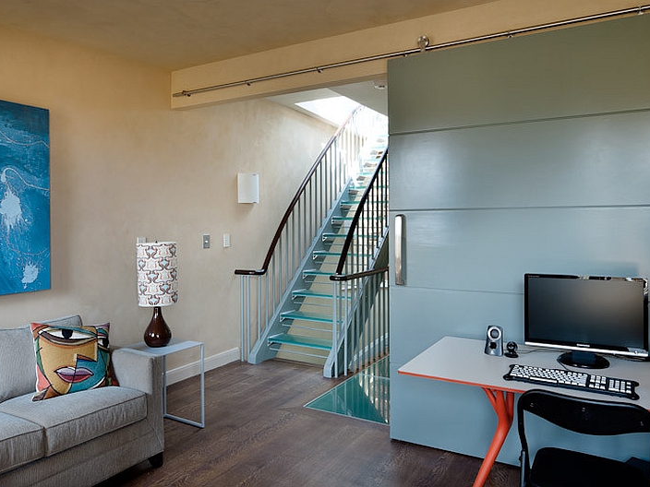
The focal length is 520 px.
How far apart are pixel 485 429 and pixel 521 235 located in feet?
3.69

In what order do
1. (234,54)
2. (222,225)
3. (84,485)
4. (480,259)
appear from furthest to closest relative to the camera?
(222,225) → (234,54) → (480,259) → (84,485)

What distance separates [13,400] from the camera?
8.89 feet

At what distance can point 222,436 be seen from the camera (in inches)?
132

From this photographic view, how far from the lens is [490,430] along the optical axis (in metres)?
2.99

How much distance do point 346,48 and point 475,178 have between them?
123cm

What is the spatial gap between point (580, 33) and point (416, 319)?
179cm

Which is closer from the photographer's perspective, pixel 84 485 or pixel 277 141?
pixel 84 485

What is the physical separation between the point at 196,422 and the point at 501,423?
6.69ft

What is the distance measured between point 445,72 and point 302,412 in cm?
249

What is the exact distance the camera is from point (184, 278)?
449 cm

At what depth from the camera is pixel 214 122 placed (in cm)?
478

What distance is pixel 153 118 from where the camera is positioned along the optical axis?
418 cm

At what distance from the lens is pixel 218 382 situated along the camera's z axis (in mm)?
4469

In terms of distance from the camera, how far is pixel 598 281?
252cm

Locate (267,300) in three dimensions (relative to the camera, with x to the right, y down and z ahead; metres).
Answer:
(-0.60, 0.59, 5.47)

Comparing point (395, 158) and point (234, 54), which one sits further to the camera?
point (234, 54)

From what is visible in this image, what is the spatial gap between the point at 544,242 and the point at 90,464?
8.55ft

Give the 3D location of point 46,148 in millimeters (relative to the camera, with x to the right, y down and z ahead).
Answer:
(-1787, -613, 3334)

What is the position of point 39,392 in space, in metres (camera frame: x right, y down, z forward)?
(-1.50, 0.78, 2.73)

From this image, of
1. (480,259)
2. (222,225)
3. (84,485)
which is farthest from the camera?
(222,225)

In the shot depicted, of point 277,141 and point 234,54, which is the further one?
point 277,141

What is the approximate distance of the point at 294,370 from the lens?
4851 millimetres
